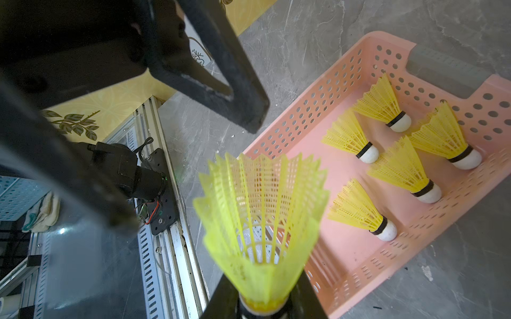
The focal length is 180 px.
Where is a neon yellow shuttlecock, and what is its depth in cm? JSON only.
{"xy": [245, 194], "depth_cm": 8.3}
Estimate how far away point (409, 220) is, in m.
0.235
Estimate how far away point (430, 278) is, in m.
0.215
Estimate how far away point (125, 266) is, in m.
0.403
